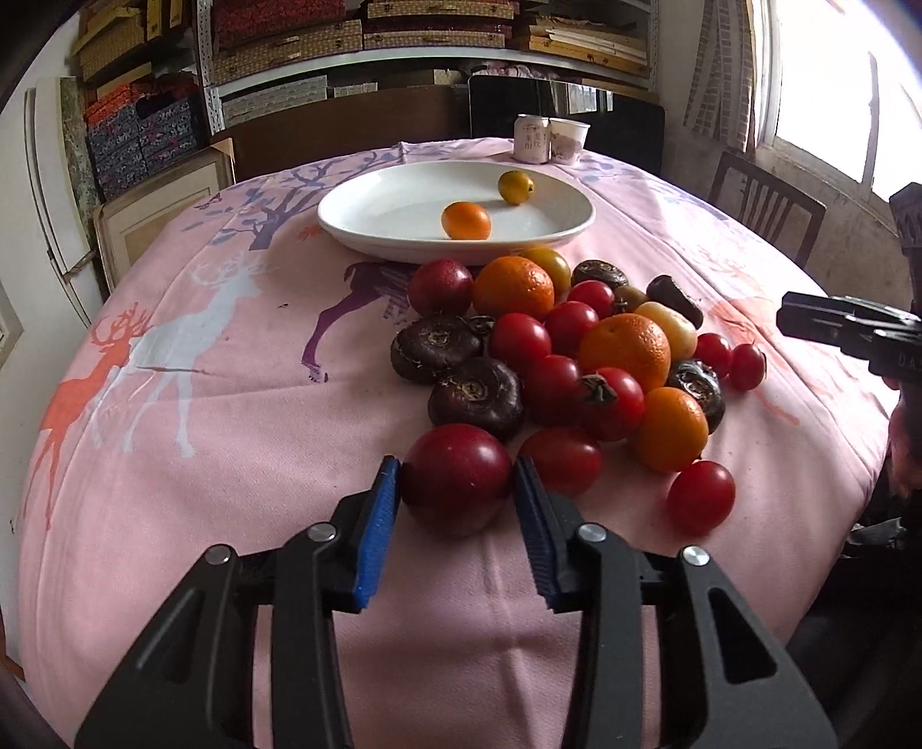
**Estimate the camera's range to the red tomato at 702,492. Answer in cm. Leave out the unit.**
10.4

**So how far away from us is the pink cloth at 254,401 in this picture in cm? Leave out the unit.**
17.0

**Compute the depth of the white plate at 385,214 in camera coordinates. Answer in cm. Leave out the unit.**
32.5

**What's the depth to the dark red fruit at 456,472 in cm? Leave out the unit.**
10.7

**Not the pixel distance, the real one: how far is the dark red fruit at 456,472 from the red tomato at 702,492 in cm? Leave out the unit.**
9.3

